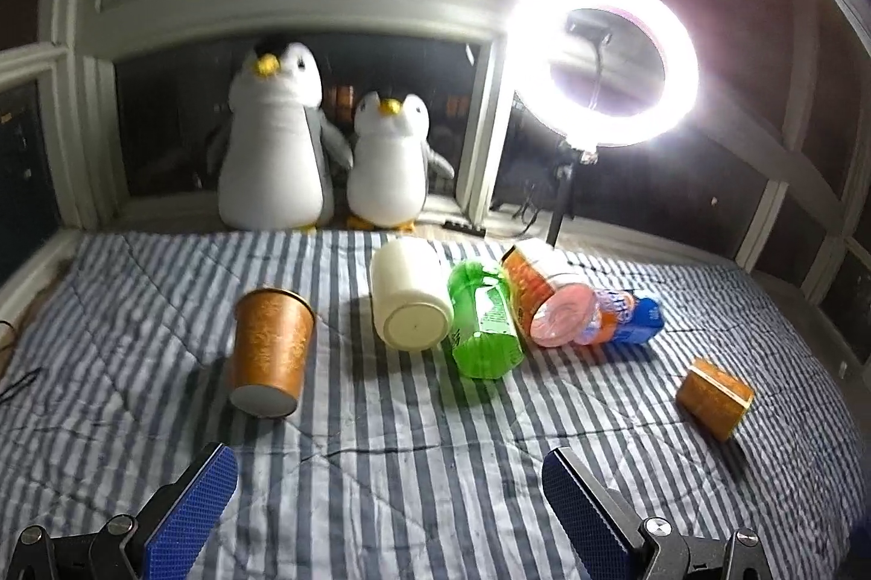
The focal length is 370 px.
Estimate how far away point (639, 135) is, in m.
0.402
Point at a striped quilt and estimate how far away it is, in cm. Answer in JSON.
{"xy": [386, 557], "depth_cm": 21.4}
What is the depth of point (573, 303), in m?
0.349
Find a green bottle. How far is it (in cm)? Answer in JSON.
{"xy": [487, 351], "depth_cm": 31.3}
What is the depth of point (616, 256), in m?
0.623
